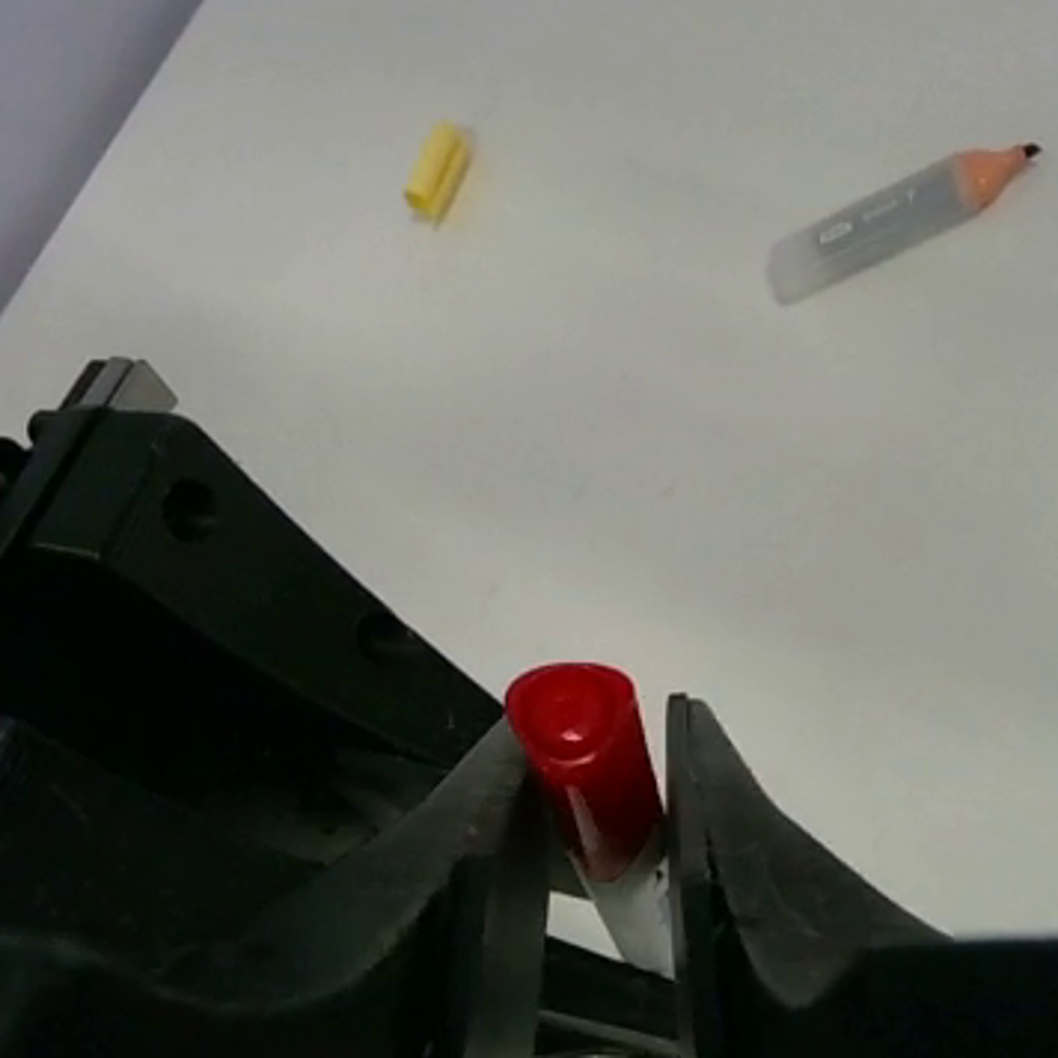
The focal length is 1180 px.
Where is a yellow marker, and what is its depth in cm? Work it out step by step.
Pixel: (429, 191)
Edges: (418, 216), (458, 130)
Apparent size = sqrt((458 - 418)^2 + (216 - 130)^2) = 95 px
Real size: about 4.3 cm
Depth = focal length * real size / apparent size = 1180 * 4.3 / 95 = 53.4 cm
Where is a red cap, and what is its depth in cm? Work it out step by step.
Pixel: (569, 711)
Edges: (546, 786), (643, 741)
Apparent size = sqrt((643 - 546)^2 + (786 - 741)^2) = 107 px
Real size: about 1.1 cm
Depth = focal length * real size / apparent size = 1180 * 1.1 / 107 = 12.1 cm
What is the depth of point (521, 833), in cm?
11.7
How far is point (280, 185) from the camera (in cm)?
60.6
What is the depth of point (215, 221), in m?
0.62
